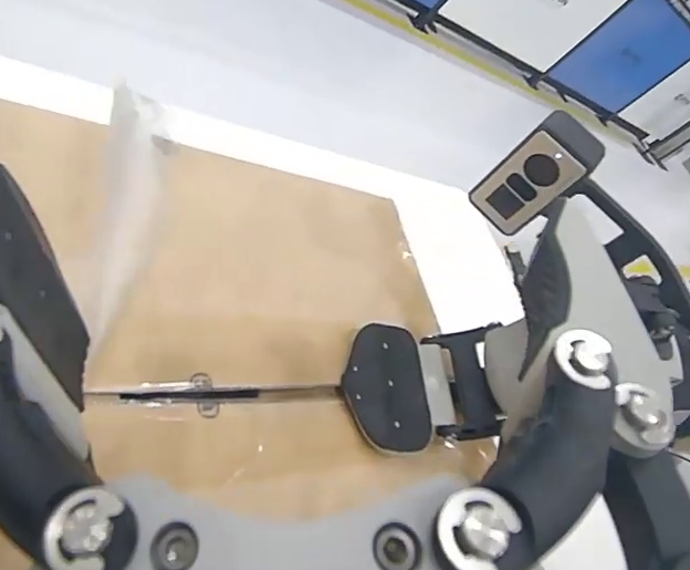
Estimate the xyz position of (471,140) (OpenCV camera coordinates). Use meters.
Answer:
(0.657, -0.743, 2.720)

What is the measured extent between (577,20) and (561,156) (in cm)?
395.5

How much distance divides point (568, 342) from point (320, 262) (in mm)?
182

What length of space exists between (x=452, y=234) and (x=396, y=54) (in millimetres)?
2242

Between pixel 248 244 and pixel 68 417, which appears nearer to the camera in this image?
pixel 68 417

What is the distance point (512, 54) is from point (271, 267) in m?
3.94

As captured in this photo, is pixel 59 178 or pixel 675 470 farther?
pixel 59 178

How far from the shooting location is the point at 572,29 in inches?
140.61

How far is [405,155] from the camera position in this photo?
2179mm

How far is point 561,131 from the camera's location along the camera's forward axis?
0.26 meters

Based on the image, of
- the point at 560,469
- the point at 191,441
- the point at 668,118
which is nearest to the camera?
the point at 560,469

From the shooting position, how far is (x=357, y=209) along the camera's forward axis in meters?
0.31

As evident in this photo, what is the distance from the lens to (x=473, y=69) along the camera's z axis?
3.31 m

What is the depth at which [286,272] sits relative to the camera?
246mm

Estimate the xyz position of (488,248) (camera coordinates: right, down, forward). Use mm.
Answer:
(198, -52, 763)

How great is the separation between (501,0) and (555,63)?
914 mm

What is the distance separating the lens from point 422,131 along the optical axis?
94.26 inches

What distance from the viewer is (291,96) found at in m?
1.86

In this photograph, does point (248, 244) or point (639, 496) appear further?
point (248, 244)

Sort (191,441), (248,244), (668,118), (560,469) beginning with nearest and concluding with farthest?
(560,469) → (191,441) → (248,244) → (668,118)

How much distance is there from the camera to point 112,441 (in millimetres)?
178

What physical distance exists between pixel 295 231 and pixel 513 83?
3.90 meters

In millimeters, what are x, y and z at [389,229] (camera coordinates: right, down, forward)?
(27, -33, 320)
